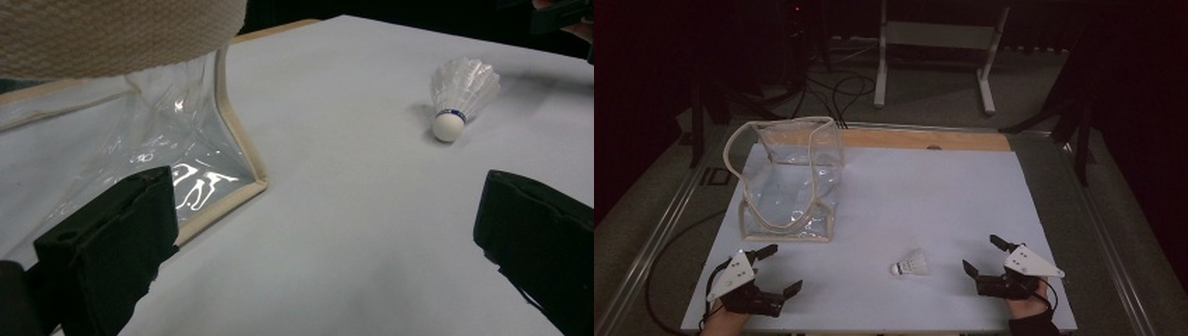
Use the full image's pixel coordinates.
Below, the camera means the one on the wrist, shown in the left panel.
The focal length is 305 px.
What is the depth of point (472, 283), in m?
0.168
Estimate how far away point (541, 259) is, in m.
0.069
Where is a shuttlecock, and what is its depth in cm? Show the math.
Location: (464, 91)
Endpoints: (433, 75), (477, 113)
Apparent span = √((477 - 433)² + (113 - 75)²) = 58 px
Actual span ≈ 5.7 cm
Distance from the camera = focal length · actual span / apparent span = 305 · 5.7 / 58 = 30.0 cm
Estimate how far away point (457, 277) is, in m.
0.170
